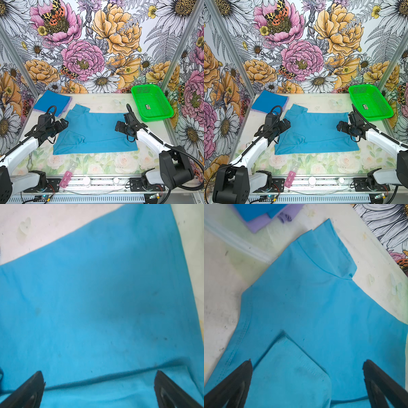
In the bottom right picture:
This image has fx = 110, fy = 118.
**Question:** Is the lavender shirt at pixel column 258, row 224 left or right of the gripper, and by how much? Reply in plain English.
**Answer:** Relative to the jaws, the side-to-side position of the lavender shirt at pixel column 258, row 224 is 7.6 centimetres left.

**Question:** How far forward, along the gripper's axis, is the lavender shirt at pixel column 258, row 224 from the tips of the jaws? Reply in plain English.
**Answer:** Depth-wise, along the approach, the lavender shirt at pixel column 258, row 224 lies in front of the fingers by 15.2 centimetres.

